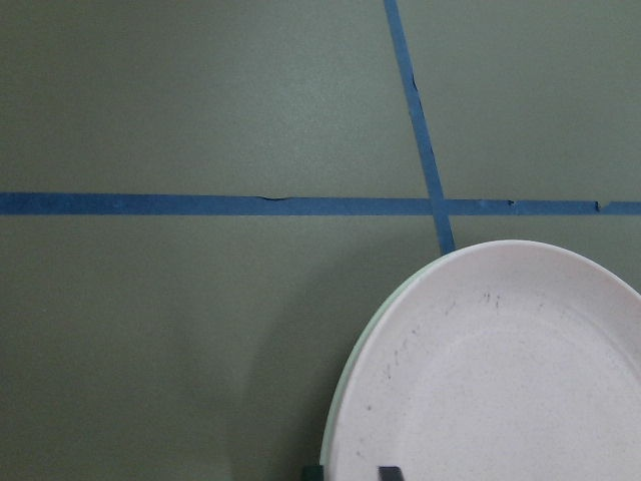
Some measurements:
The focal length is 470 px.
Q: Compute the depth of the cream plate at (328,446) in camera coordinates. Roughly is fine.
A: Approx. 17 cm
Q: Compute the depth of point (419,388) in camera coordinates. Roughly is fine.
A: Approx. 21 cm
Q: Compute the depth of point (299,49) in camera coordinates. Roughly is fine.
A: Approx. 27 cm
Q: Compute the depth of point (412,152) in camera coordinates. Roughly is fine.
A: Approx. 27 cm
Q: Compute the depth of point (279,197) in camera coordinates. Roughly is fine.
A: Approx. 23 cm
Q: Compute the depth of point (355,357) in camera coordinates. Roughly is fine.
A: Approx. 19 cm
